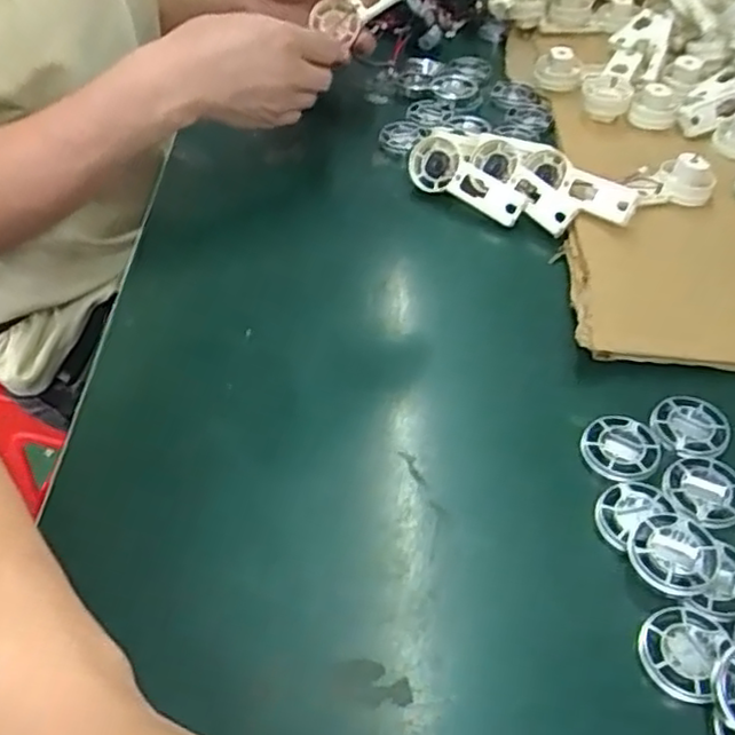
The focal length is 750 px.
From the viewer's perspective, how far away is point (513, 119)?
1.992 ft

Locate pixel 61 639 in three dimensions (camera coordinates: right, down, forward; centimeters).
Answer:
(-10.0, 8.9, 24.3)

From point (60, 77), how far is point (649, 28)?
1.543 ft

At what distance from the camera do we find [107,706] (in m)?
0.212

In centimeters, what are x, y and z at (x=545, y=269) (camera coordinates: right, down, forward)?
(11.8, -6.5, 49.5)

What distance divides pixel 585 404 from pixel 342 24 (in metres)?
0.373

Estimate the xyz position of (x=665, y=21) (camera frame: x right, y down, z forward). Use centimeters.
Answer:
(24.7, -28.7, 61.8)

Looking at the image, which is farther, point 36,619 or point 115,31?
point 115,31

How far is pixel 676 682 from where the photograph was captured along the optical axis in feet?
1.003

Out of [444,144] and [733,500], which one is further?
[444,144]

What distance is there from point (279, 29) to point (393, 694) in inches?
16.76

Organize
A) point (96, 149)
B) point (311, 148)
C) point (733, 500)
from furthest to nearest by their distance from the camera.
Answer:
1. point (311, 148)
2. point (96, 149)
3. point (733, 500)

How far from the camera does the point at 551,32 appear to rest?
0.683 meters

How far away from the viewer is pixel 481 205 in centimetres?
52.5

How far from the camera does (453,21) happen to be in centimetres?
71.7

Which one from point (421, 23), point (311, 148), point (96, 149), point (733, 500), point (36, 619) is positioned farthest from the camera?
point (421, 23)

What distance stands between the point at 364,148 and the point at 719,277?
0.928 ft

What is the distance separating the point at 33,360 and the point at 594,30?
1.895 feet

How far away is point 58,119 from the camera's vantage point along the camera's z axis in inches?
18.69

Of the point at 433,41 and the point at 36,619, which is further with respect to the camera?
the point at 433,41

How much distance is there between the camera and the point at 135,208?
2.052 feet

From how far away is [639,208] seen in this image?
1.643ft
